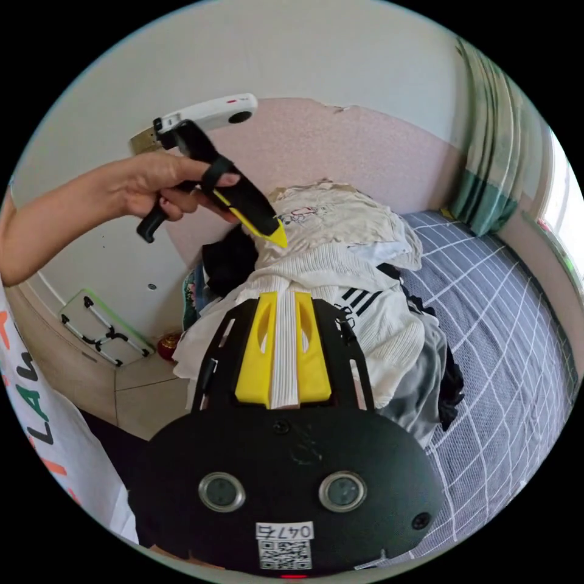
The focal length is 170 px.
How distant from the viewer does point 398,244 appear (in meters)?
0.51

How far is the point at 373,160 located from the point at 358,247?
573 mm

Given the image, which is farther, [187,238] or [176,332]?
[176,332]

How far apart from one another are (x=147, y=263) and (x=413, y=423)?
3.589 feet

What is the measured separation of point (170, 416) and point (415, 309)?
4.446ft

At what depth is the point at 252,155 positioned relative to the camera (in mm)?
483

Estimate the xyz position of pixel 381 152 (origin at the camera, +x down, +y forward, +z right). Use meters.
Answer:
(-0.698, 0.589, 0.430)

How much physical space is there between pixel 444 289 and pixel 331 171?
0.70 meters

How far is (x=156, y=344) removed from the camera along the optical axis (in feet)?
3.29

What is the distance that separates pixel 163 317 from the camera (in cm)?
87.5

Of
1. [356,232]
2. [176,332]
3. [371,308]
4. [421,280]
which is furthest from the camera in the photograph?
[176,332]

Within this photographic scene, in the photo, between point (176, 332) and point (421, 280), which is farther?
point (176, 332)

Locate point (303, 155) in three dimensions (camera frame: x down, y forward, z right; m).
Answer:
(-0.550, 0.538, 0.039)

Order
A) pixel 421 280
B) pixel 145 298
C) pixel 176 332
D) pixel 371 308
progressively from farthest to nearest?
pixel 176 332, pixel 145 298, pixel 421 280, pixel 371 308

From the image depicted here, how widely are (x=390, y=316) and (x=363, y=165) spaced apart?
74.8cm

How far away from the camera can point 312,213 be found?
51.3 cm

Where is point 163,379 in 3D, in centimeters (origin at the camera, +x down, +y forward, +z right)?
(57.9, 87.8, -89.5)

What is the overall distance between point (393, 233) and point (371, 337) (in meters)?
0.41

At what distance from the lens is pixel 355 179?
0.68 m

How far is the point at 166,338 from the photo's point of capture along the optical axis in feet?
3.04

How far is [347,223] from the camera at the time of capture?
485mm

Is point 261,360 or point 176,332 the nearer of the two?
point 261,360

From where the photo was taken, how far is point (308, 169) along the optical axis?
0.59 m
